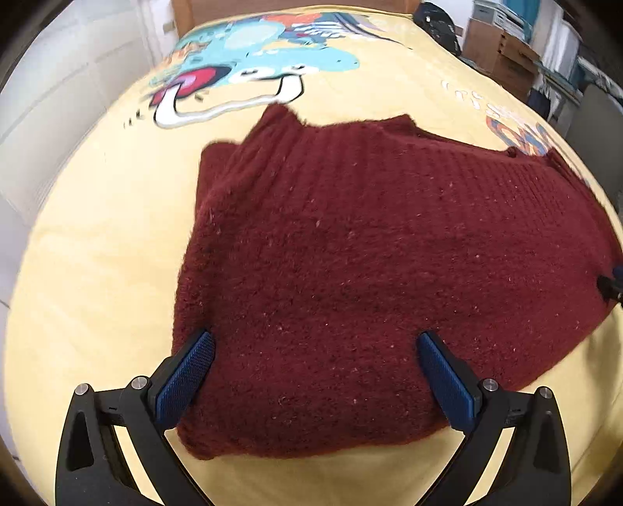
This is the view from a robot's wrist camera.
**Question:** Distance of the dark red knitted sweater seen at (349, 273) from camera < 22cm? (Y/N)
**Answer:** Y.

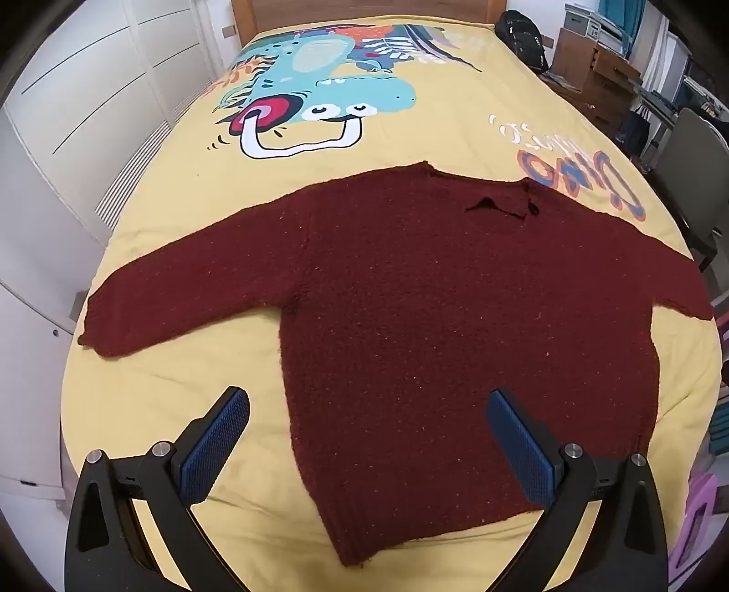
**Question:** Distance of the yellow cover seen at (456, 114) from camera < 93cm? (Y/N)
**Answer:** Y.

